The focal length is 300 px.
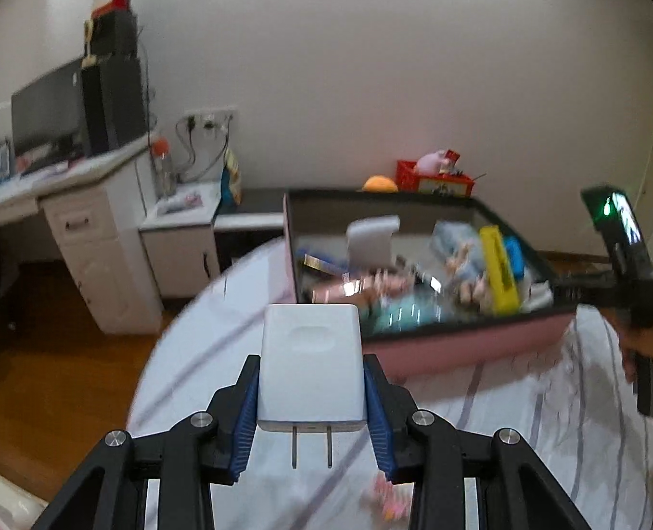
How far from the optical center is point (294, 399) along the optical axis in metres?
0.095

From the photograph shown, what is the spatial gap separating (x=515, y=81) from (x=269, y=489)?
6.063 ft

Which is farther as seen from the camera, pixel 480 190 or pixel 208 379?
pixel 480 190

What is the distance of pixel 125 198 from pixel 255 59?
30.10 inches

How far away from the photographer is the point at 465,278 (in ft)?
0.909

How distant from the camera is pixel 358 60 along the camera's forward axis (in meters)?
1.058

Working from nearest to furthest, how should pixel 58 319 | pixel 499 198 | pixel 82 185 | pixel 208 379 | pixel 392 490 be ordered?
pixel 392 490, pixel 208 379, pixel 82 185, pixel 58 319, pixel 499 198

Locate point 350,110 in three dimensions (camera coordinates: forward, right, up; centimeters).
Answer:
(119.4, 11.4, 68.7)

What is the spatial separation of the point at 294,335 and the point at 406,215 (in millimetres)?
320

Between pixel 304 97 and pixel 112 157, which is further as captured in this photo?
pixel 304 97

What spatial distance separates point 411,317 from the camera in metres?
0.209

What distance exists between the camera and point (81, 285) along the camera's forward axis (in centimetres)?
86.2

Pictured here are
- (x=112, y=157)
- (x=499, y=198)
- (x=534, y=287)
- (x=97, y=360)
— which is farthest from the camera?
(x=499, y=198)

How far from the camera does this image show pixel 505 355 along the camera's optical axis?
8.98 inches

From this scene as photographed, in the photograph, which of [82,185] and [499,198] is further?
[499,198]

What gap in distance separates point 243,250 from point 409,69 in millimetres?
1090

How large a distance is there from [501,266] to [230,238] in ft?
3.195

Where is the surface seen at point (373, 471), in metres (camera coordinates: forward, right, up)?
(0.151, 0.031, -0.127)

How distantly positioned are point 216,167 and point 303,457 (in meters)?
1.302

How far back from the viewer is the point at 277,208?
1.170 meters

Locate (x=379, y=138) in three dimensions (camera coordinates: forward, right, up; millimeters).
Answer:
(1285, 254, 591)

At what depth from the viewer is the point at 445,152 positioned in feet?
4.415

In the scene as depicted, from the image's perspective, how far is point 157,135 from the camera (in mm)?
1052
